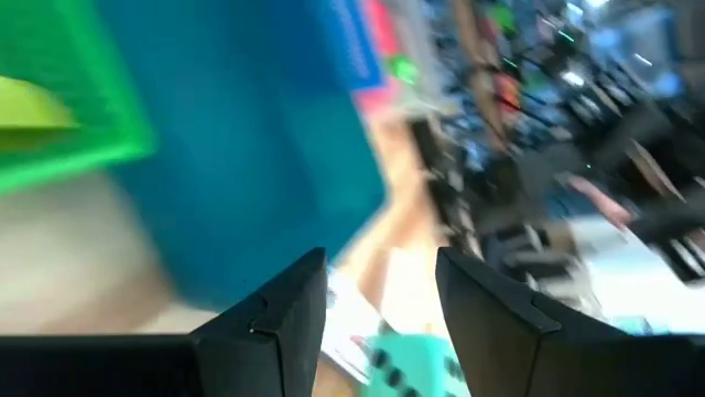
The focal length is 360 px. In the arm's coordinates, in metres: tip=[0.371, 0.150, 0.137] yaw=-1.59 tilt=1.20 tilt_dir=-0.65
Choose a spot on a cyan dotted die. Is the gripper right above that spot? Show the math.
Cyan dotted die: at (414, 367)
Spot straight below the gripper: (137, 316)
Gap right in the picture ≈ 0.213 m
Gap up in the picture ≈ -0.012 m
Picture right, in the arm's axes = (cos(yaw), sin(yaw)) = (cos(-1.59), sin(-1.59)) = (-0.019, -1.000)
Picture up, in the arm's axes = (-sin(yaw), cos(yaw)) = (1.000, -0.019)
Move = gap right × picture right + gap up × picture up = 0.213 × (-0.019, -1.000) + (-0.012) × (1.000, -0.019) = (-0.016, -0.213) m
Goal = tip + move = (0.371, 0.150) + (-0.016, -0.213) = (0.355, -0.063) m
Length of the move = √((-0.016)² + (-0.213)²) = 0.214 m
Lined up (within 0.02 m)? 0.214 ≥ 0.02, so no
